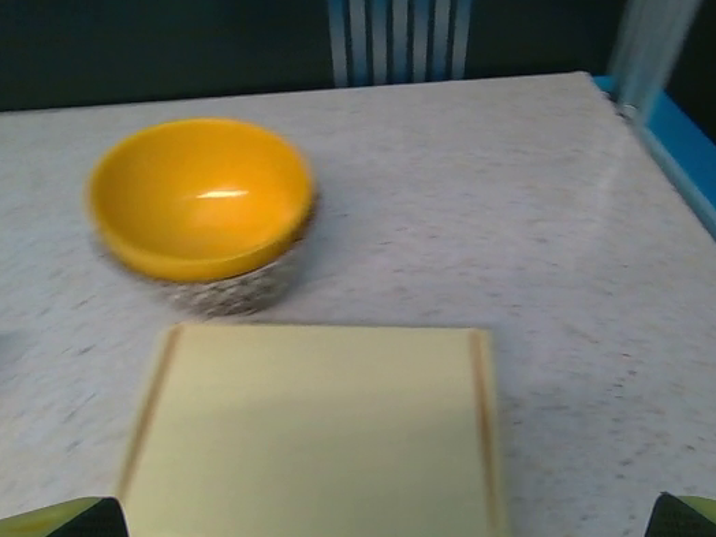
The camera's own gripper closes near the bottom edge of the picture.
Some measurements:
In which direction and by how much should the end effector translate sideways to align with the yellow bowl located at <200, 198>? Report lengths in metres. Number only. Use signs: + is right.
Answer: -0.108
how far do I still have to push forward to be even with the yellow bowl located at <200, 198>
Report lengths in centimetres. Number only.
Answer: 24.6
